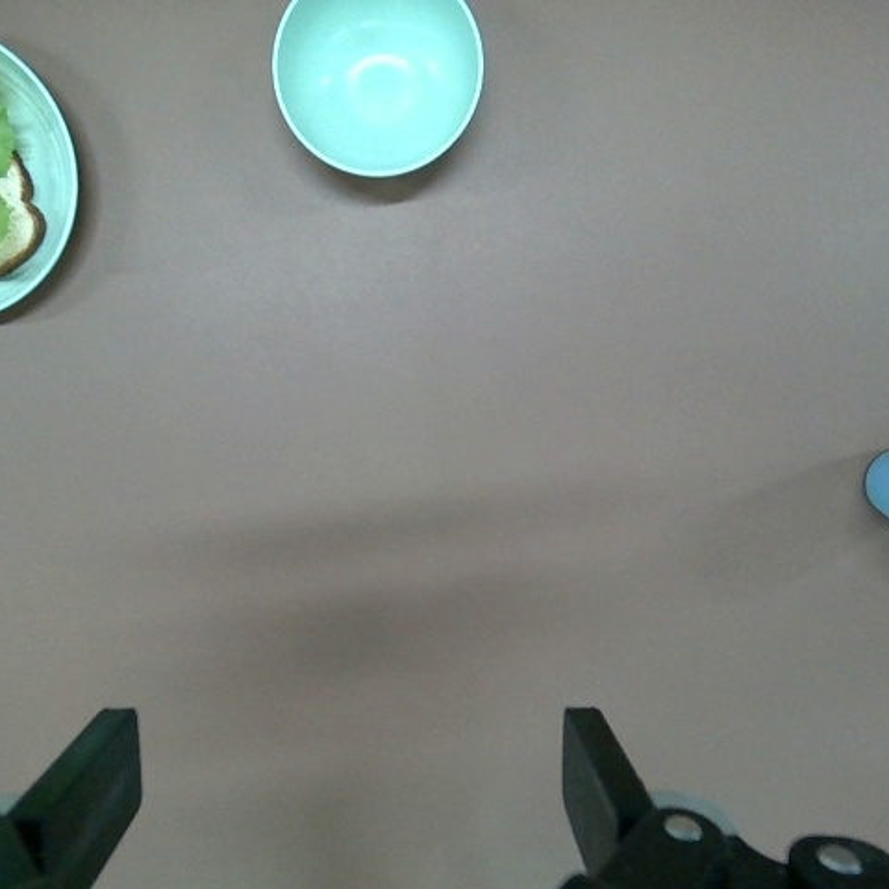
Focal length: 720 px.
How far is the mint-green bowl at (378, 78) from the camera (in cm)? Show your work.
Real size ≈ 13.2 cm
Edge pixels: (275, 88), (480, 88)
Size in pixels = 480 - 275 = 205 px
Distance = focal length · real size / size in pixels = 720 · 13.2 / 205 = 46.4 cm
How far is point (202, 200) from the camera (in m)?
0.503
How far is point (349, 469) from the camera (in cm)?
53.6
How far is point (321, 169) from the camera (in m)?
0.502
